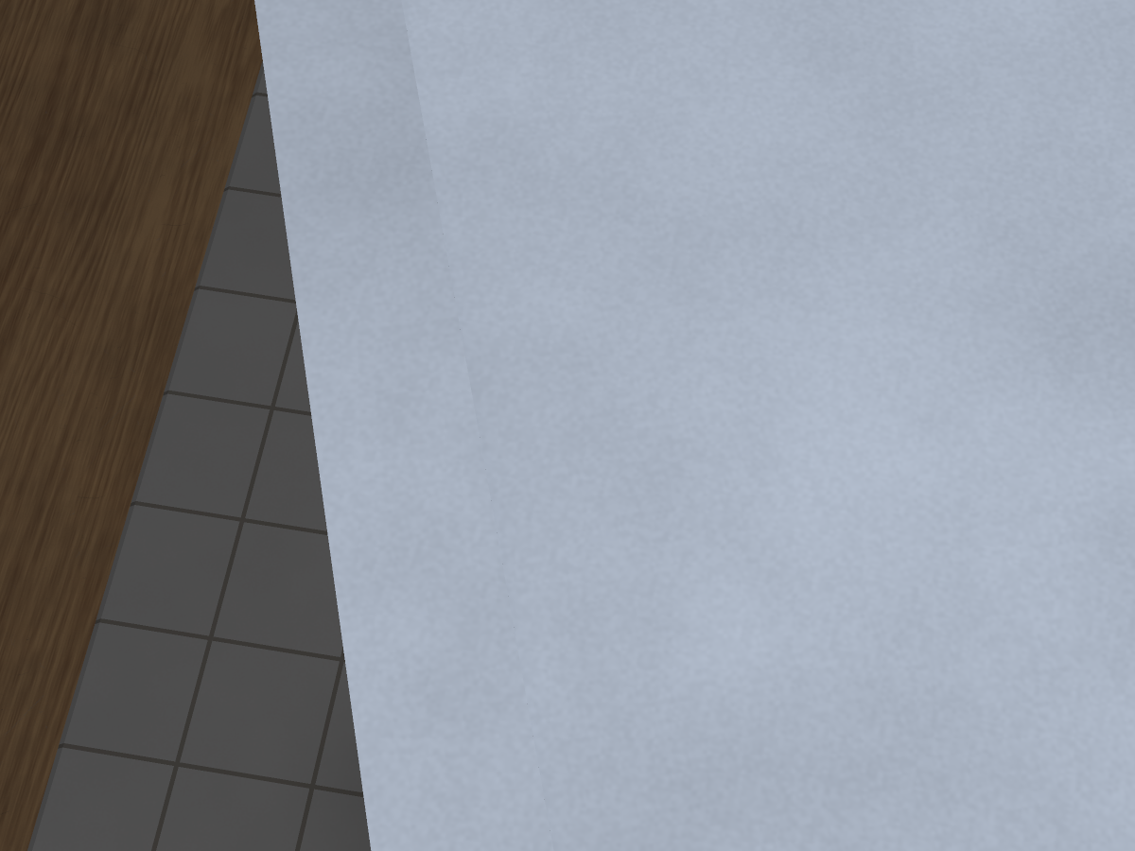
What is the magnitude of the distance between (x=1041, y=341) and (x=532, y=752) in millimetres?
70

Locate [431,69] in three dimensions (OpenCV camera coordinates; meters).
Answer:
(-0.015, -0.040, 0.242)

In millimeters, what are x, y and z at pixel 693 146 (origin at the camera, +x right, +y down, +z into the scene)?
(14, -31, 238)

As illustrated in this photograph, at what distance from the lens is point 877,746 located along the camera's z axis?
0.204 m

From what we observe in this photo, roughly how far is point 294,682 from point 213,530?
60 mm

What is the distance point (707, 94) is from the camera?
0.241 metres

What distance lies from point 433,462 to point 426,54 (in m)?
0.052

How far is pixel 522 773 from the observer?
20.2cm

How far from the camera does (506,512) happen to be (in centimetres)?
21.5

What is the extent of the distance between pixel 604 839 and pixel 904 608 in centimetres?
3.8

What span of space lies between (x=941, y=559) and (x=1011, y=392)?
0.069 feet

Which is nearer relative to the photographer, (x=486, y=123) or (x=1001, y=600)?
(x=1001, y=600)

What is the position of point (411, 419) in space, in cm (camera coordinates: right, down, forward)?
(-1.6, -0.1, 22.0)

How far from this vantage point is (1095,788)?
0.202m

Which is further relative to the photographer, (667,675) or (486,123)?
(486,123)

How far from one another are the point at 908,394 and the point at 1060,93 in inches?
1.73

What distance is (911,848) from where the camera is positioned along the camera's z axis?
199 millimetres

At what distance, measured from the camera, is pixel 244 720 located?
2.189ft

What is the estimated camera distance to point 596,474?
21.8cm

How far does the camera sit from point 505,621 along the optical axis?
0.686ft
